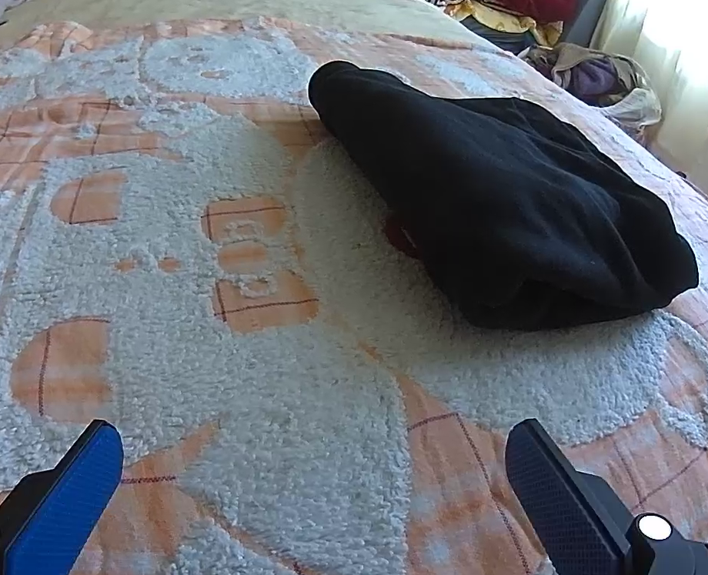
Q1. Camera-to-orange-and-white bedspread at (174, 330) range?
A1. The depth of the orange-and-white bedspread at (174, 330) is 189 millimetres.

Q2. Compute the depth of the point at (80, 258) in camera coordinates.
A2. Along the camera's viewing axis, the point at (80, 258) is 206 millimetres out.

Q3. How far is the point at (569, 71) from me, looking through this camera?
A3. The distance between the camera and the point at (569, 71) comes out to 1406 millimetres.

Q4. Pick the nearer of the black fleece garment at (497, 199) and the point at (676, 162).
A4. Looking at the black fleece garment at (497, 199) and the point at (676, 162), what sits nearer the lens is the black fleece garment at (497, 199).

Q5. Let me know the depth of the point at (486, 446).
A5. Measured from the camera, the point at (486, 446) is 180 millimetres away.

